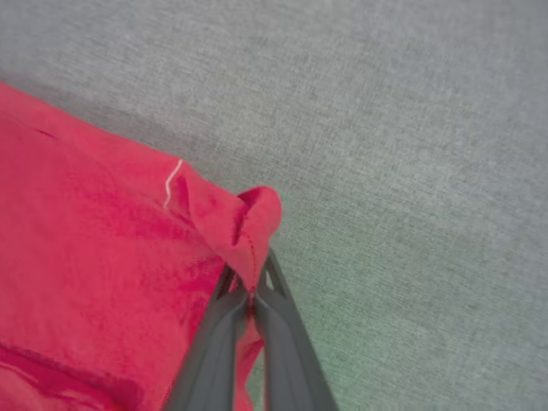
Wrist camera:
Depth to the spot at pixel column 71, row 390, please. (in cm) No need to be exact.

11 centimeters.

Depth to the spot at pixel column 281, row 126, please. (in cm) No need to be exact.

14 centimeters.

Depth to the spot at pixel column 412, row 314, please. (in cm) No need to be exact.

13 centimeters.

Depth to the spot at pixel column 281, row 313, please. (in cm) No need to be exact.

7 centimeters.

